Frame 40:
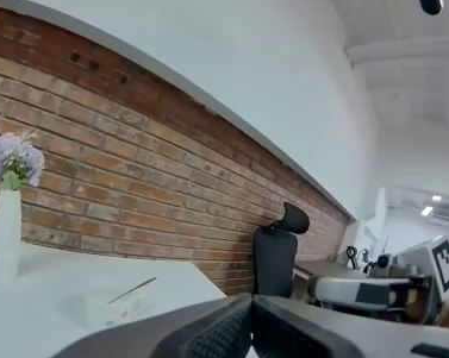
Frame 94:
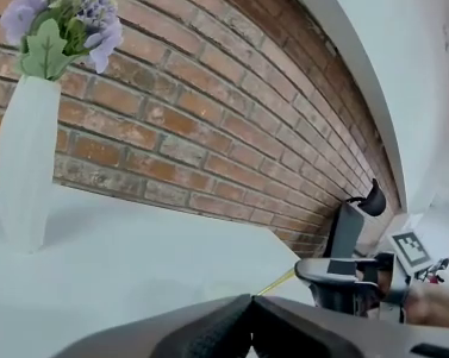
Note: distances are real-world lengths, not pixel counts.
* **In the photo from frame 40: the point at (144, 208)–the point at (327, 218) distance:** 1.8 meters
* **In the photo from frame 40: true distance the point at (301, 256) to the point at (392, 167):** 2.2 meters
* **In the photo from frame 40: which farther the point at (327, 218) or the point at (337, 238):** The point at (337, 238)
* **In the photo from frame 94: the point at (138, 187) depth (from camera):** 0.4 meters
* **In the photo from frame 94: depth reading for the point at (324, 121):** 0.6 meters
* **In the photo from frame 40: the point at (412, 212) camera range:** 4.0 meters
